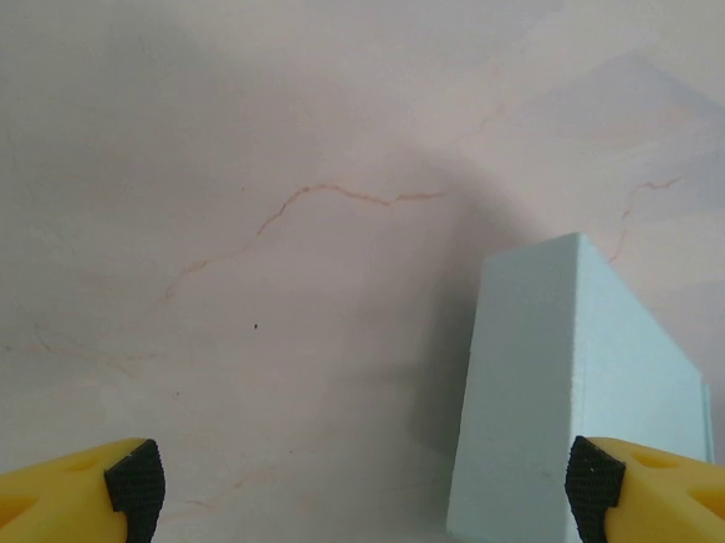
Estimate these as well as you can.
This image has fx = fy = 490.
Q1. Depth to the spot at (549,126), please. (Unit: m) Tell me briefly.
A1. Maybe 0.271 m.

Q2. camera to the spot at (476,198) distance pls
(Unit: m) Answer in a sentence.
A2. The depth is 0.233 m.

Q3. Roughly how far is the spot at (549,126) from the spot at (81,57) in the actual scene, in m? Answer in a sentence.
A3. It comes to 0.226 m.

Q4. Based on this photo, what's the distance between the spot at (221,364) and the spot at (476,198), in m? Tell me briefly.
A4. roughly 0.141 m

Q5. i need the depth for the spot at (221,364)
(Unit: m) Tell me briefly.
A5. Approximately 0.158 m.

Q6. ok so the spot at (315,383) and the spot at (542,485), which one is further away from the camera in this shot
Answer in a sentence.
A6. The spot at (315,383) is farther.

Q7. How far from the camera would you say the spot at (327,329) is, in m? Tell me briefly.
A7. Approximately 0.181 m.

